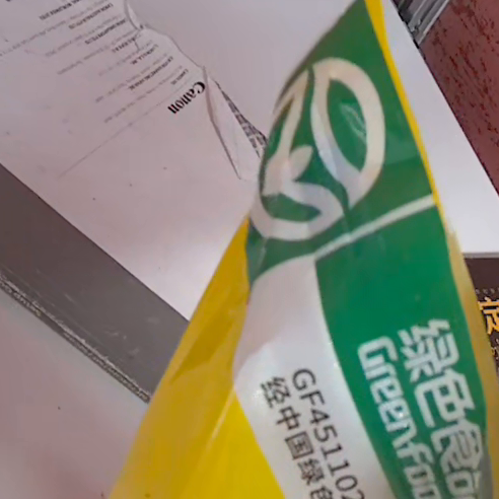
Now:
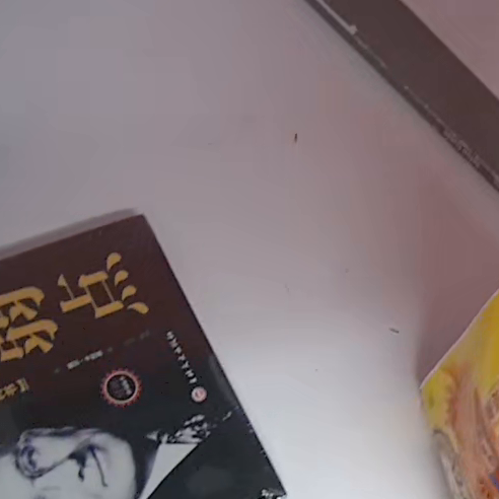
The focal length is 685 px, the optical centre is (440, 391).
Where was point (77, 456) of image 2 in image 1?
out of view
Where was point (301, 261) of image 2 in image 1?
out of view
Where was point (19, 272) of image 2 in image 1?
out of view
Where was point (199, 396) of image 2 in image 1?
out of view
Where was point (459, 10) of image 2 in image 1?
[18, 112]
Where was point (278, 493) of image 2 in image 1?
out of view
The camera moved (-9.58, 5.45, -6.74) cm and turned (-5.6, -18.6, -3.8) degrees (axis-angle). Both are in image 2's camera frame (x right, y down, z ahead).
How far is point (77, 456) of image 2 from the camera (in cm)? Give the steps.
In image 1: out of view, so can't triangulate
Depth ≈ 29.1 cm
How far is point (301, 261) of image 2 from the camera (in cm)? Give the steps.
In image 1: out of view, so can't triangulate
Depth ≈ 36.7 cm
